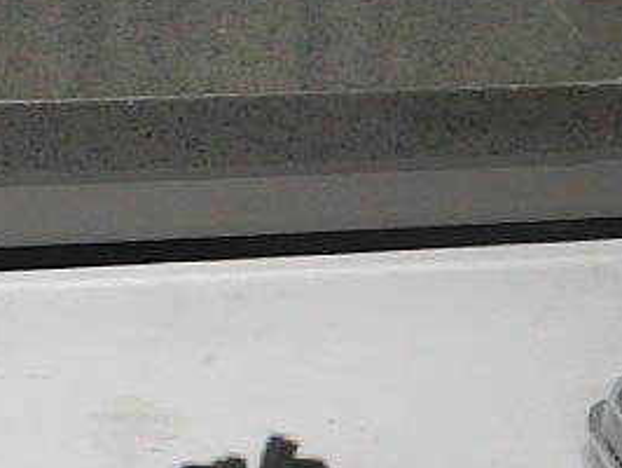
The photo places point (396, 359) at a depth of 53.8 centimeters.
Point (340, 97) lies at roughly 56.2 centimeters from the camera.
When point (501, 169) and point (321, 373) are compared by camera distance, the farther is point (501, 169).
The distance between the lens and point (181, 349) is 53.7 centimeters.
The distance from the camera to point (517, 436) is 49.6 centimeters.
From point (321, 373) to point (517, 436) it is 9.2 centimeters.
